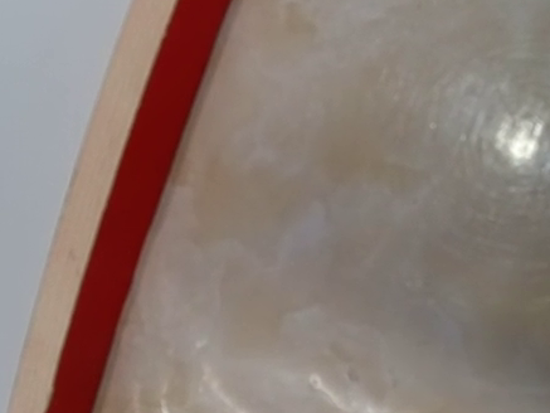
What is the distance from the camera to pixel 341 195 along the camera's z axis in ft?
0.502

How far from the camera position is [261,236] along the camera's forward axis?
0.536 ft

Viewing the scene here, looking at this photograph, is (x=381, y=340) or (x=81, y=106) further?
(x=81, y=106)

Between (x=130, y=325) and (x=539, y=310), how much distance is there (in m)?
0.114

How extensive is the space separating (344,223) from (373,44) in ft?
0.143

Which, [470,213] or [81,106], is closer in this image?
[470,213]

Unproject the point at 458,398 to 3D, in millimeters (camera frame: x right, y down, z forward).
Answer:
(41, 42, 135)

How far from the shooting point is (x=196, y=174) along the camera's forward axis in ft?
0.575

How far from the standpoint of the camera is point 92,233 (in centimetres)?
16.8

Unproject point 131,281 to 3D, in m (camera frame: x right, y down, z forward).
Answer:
(-0.042, 0.022, 0.184)

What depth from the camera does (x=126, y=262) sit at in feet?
0.590

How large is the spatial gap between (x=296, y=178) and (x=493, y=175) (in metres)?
0.049

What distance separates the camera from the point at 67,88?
206 millimetres

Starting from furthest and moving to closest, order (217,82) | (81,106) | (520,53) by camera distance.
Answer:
(81,106)
(217,82)
(520,53)

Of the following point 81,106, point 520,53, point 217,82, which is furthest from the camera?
point 81,106

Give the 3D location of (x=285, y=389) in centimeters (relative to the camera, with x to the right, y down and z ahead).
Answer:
(0.2, 4.6, 15.7)

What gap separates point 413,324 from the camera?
14.1 centimetres

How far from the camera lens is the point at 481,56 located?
5.44 inches

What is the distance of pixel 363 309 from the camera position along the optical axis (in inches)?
5.83

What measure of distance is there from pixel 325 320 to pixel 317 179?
0.112 feet

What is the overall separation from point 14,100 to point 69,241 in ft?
0.255

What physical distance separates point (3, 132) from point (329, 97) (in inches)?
5.09

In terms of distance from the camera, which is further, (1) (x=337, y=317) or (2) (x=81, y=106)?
(2) (x=81, y=106)
